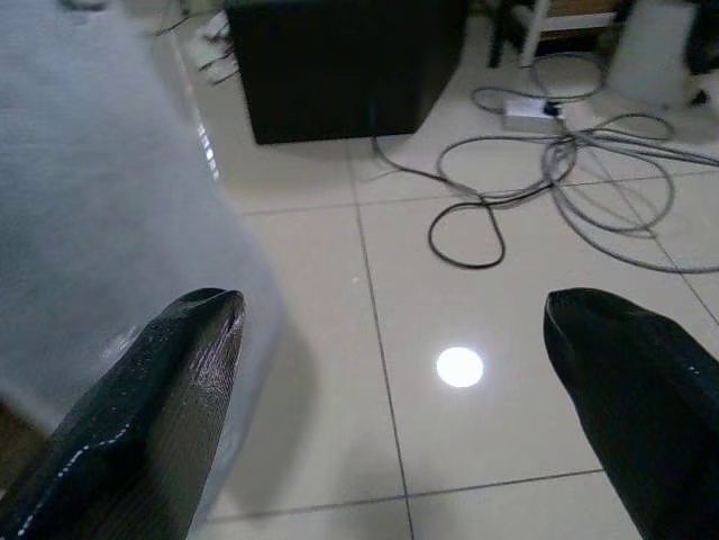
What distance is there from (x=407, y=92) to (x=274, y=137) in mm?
304

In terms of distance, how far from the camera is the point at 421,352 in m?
0.698

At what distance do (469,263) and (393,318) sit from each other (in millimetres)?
175

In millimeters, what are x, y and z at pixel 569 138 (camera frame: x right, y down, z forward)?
(465, -283, 1001)

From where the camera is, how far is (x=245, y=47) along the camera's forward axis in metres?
0.855

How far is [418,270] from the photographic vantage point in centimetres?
79.6

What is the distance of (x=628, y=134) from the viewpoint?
3.291 ft

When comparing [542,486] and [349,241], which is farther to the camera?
[349,241]

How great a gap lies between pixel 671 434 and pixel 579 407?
0.027 metres

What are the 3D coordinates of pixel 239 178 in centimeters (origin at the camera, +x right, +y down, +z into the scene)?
(-24.6, -18.5, 95.1)

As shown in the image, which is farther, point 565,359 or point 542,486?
point 542,486

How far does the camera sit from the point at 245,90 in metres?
0.919

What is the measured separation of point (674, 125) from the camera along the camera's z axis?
3.334 ft

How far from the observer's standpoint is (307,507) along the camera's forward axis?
0.567 m

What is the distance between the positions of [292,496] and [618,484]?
568mm

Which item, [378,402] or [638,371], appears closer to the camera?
[638,371]

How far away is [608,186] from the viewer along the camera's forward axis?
2.974 ft

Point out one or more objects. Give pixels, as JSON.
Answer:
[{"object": "pillow", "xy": [100, 191]}]
